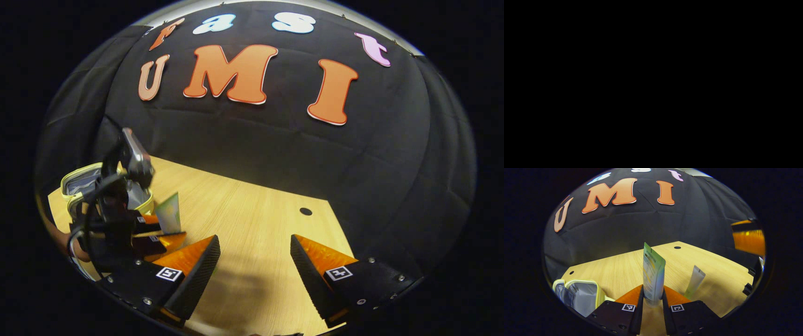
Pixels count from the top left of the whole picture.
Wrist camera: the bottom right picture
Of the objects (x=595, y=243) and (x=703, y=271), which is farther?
(x=595, y=243)

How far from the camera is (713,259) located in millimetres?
355

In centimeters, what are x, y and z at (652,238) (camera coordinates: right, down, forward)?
(-1.0, -13.5, 58.1)

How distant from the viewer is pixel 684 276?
0.273 meters

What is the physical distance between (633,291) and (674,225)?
2.130 ft

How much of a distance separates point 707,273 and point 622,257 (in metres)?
0.516

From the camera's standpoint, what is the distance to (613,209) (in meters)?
0.355

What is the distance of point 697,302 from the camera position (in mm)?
60

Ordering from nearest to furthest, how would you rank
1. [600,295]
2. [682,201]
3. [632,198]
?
[600,295] → [632,198] → [682,201]

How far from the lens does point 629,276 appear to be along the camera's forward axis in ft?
1.005

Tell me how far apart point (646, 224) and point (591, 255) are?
511mm

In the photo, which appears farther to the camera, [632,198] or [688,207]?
[688,207]

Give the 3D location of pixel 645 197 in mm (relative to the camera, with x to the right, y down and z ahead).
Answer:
(-55, -449, 383)

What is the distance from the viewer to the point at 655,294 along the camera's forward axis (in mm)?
96

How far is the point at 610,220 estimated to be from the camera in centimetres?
38.7

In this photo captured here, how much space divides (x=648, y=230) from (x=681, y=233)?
34.3 cm

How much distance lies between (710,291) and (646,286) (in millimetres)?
242

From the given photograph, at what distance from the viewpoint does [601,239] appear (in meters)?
0.429

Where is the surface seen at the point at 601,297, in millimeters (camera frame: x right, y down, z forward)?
(-140, 136, 132)

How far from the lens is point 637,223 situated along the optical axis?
0.484 meters

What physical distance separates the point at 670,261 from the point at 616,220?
44.9 centimetres

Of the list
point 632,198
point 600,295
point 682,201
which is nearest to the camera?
point 600,295

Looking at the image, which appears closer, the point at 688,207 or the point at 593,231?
the point at 593,231
